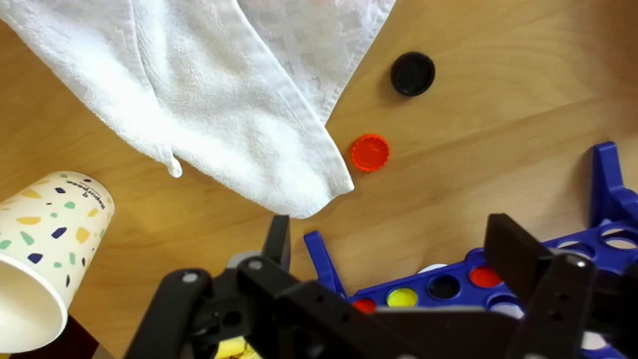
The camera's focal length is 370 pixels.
To find the white cloth near column 167, row 64 in a copy of this photo rotated 180 degrees, should you look on the left or right?
Right
Would the part of the white cloth near column 167, row 64 survive a crop that discards the right half of the image?
Yes
